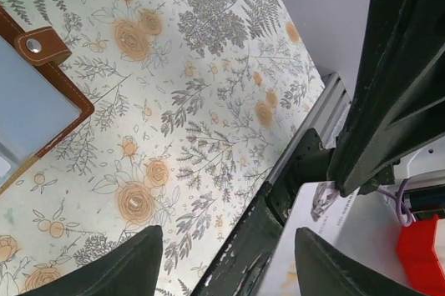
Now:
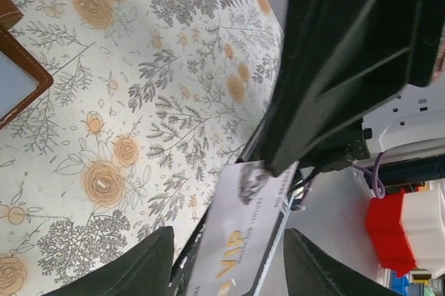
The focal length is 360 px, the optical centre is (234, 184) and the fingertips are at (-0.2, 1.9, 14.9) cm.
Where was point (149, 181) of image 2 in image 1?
[177, 201]
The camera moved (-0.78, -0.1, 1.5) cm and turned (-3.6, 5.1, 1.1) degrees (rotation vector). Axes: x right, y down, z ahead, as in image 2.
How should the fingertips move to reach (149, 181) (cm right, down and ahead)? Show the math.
In image 1: (177, 201)
Lens distortion: small
With the camera's turn undone = (177, 201) rotated by (3.6, -5.1, -1.1) degrees = (144, 180)
Parallax in x = 144 - 149 = -5 px, too small to triangulate
Depth ~ 35.6 cm
Right of the camera = (x - centre x) * depth / focal length = (149 - 234) * 35.6 / 360 = -8.4 cm
Down from the camera = (y - centre y) * depth / focal length = (181 - 184) * 35.6 / 360 = -0.3 cm
Offset = (right, down, depth) - fingertips = (-8.4, -0.3, 35.6) - (-0.2, 1.9, 14.9) = (-8.2, -2.2, 20.7) cm
Between the fingers? no
